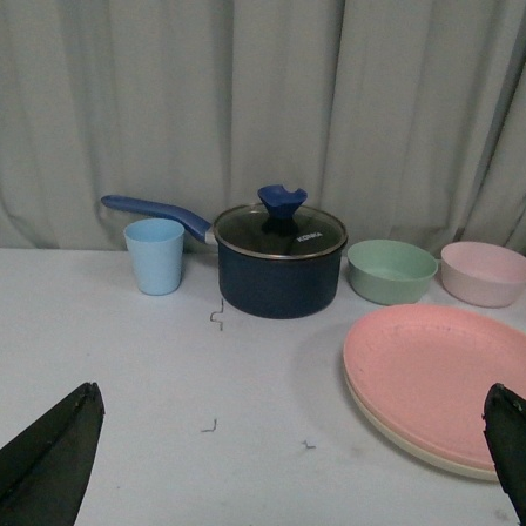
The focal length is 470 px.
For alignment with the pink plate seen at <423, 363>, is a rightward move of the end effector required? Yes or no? yes
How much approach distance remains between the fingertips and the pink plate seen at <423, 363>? 0.31 metres
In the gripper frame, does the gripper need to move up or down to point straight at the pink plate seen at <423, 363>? down
